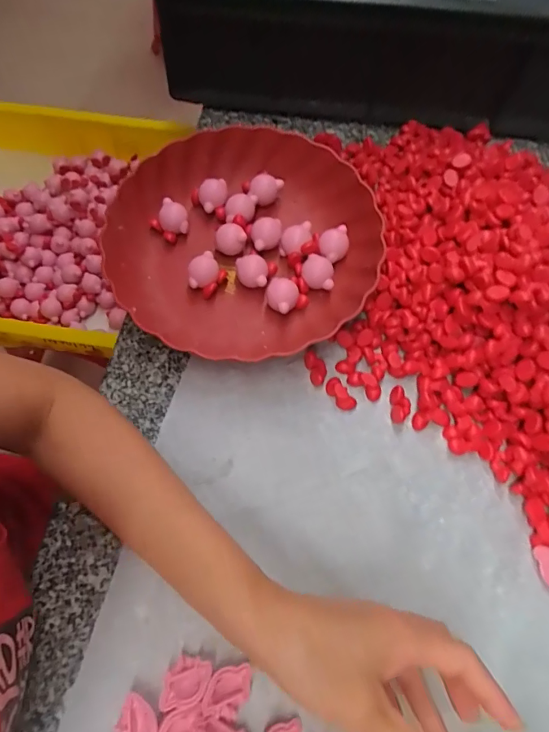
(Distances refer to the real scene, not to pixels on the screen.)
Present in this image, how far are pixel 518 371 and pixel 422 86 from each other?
323 mm

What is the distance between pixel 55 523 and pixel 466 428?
33.7 centimetres

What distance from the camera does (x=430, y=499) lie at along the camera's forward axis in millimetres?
367

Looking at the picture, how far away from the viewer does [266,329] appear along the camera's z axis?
1.372ft

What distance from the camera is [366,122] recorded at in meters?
0.528

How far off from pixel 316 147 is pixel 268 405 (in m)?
0.257

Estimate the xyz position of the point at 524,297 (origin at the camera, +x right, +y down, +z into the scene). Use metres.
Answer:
(0.188, -0.051, 0.358)

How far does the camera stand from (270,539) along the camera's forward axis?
1.084ft

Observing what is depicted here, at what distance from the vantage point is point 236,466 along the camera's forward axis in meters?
0.351

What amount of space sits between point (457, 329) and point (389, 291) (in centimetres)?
6.6

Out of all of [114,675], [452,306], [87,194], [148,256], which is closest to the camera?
[114,675]

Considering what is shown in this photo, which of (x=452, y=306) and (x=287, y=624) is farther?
(x=452, y=306)

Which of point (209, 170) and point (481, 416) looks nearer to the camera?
point (481, 416)

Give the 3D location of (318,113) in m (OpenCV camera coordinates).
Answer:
(0.049, -0.289, 0.525)

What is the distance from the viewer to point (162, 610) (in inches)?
12.58

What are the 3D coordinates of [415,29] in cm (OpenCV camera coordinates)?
(13.2, -31.8, 44.2)

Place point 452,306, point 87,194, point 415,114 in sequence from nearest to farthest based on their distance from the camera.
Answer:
point 452,306 → point 415,114 → point 87,194

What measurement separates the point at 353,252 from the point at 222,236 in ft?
0.415

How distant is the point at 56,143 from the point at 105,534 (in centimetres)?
75.0

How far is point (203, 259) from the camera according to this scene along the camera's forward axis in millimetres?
415

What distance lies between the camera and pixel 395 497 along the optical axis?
0.364 m

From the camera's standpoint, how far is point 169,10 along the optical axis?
41.6cm

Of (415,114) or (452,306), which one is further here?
(415,114)
